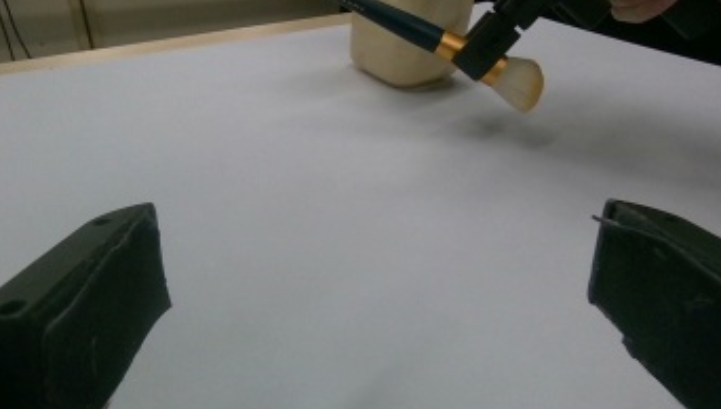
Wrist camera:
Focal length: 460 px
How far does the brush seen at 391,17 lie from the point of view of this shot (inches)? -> 12.3
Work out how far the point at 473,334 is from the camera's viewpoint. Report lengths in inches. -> 7.7
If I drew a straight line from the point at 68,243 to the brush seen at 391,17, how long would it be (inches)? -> 11.2
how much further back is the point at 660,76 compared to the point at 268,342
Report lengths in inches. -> 12.0
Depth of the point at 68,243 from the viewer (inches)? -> 2.8
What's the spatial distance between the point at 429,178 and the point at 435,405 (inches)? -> 5.9
